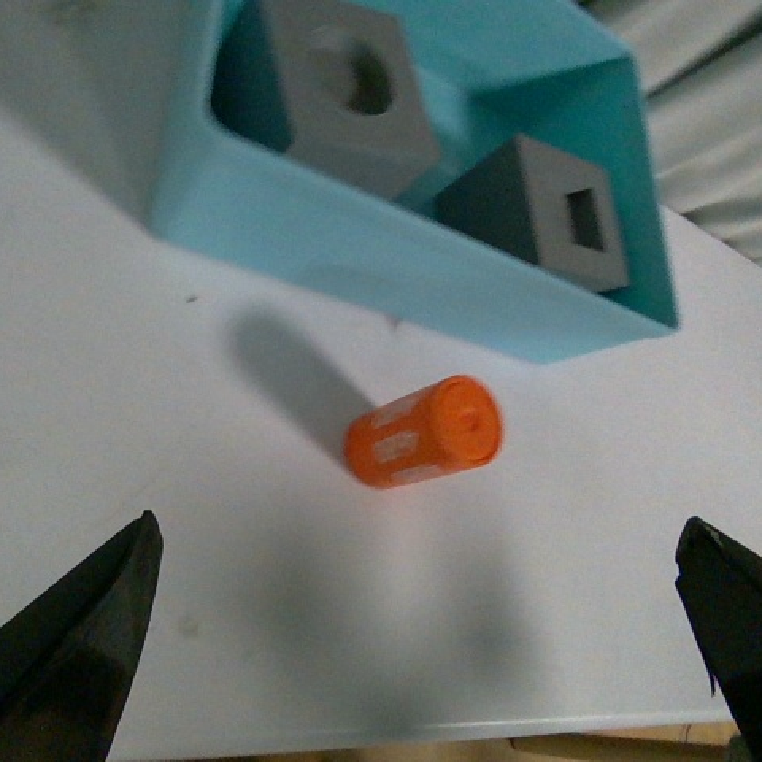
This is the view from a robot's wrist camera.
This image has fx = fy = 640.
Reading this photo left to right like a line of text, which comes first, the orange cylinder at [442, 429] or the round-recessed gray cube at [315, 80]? The round-recessed gray cube
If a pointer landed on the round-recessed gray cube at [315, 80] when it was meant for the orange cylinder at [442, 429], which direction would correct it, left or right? Right
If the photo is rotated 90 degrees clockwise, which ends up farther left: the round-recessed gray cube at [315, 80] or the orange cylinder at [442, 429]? The orange cylinder
